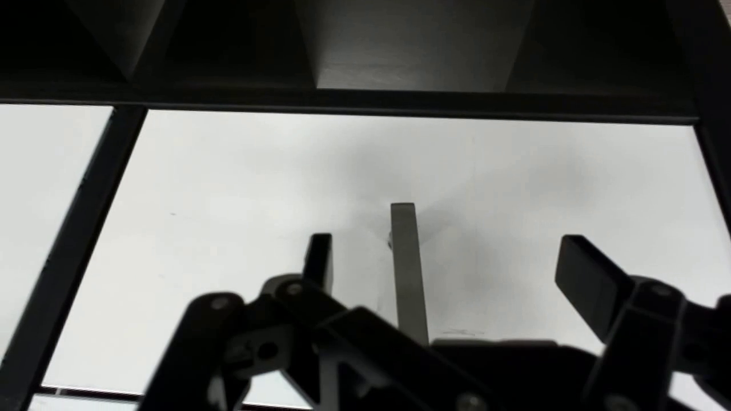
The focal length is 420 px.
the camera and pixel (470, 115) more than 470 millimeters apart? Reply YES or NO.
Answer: NO.
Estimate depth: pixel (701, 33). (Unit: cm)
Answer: Approximately 26.5 centimeters.
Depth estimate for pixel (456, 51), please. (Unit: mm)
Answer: Approximately 664 millimeters.
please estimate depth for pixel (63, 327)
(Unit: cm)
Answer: Approximately 20.6 centimeters.
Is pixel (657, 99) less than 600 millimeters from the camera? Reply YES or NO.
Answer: YES.
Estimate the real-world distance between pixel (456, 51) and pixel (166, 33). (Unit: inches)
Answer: Approximately 18.8 inches.
